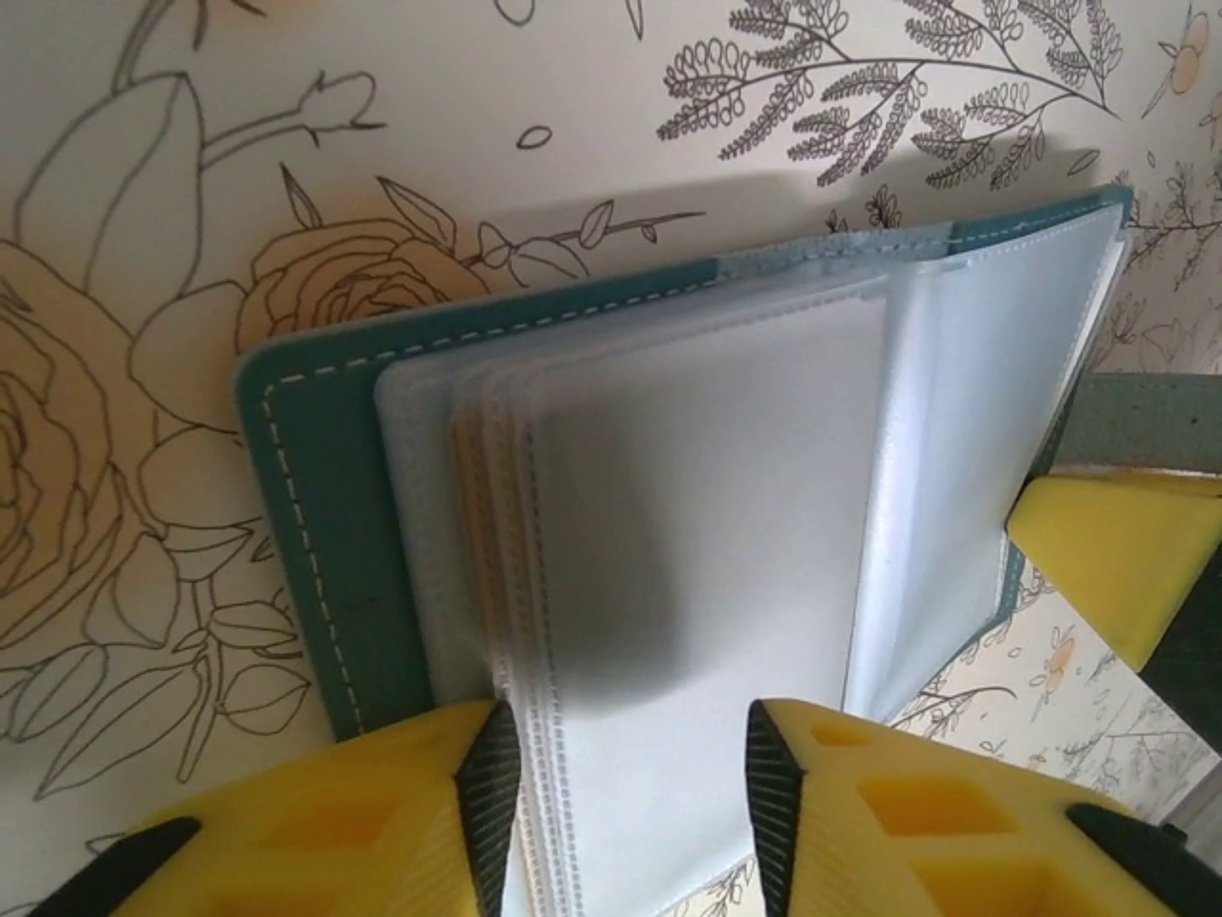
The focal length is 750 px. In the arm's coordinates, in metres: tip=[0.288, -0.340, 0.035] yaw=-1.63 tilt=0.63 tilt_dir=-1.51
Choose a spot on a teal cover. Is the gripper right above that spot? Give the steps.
Teal cover: pixel (316, 518)
Going straight down, the gripper lands at: (616, 717)
Offset right in the image ≈ -0.030 m
Offset up in the image ≈ 0.034 m
Image right, in the arm's axes = (cos(yaw), sin(yaw)) = (cos(-1.63), sin(-1.63)) = (-0.059, -0.998)
Image up, in the arm's axes = (-sin(yaw), cos(yaw)) = (0.998, -0.059)
Move = offset right * image right + offset up * image up = -0.030 * (-0.059, -0.998) + 0.034 * (0.998, -0.059) = (0.036, 0.028) m
Goal = tip + move = (0.288, -0.340) + (0.036, 0.028) = (0.324, -0.312) m
Length of the move = sqrt(0.036^2 + 0.028^2) = 0.046 m
Lined up (within 0.02 m)? 0.046 >= 0.02, so no
